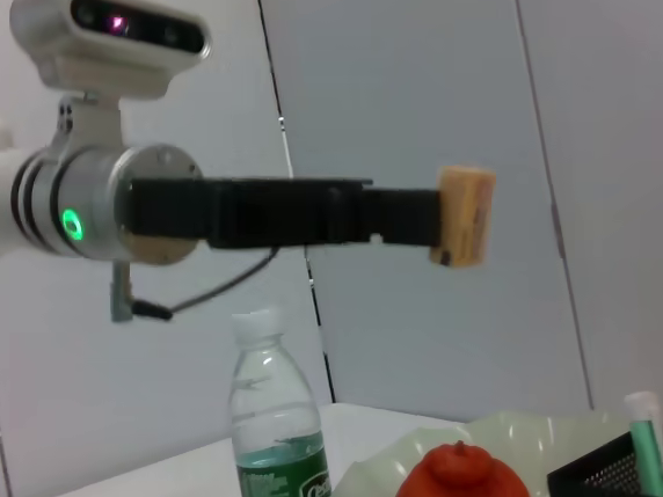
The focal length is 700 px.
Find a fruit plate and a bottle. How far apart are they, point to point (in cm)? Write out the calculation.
Fruit plate: pixel (531, 443), depth ≈ 51.9 cm
Bottle: pixel (276, 424), depth ≈ 44.7 cm
Offset in the image plane ≈ 18.6 cm
Depth offset = 51.9 - 44.7 = 7.2 cm
Straight-line distance = √(offset in the image plane² + depth offset²) = √(18.6² + 7.2²) = 19.9 cm
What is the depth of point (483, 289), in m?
0.70
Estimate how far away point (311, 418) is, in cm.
45.9
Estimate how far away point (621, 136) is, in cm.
55.5
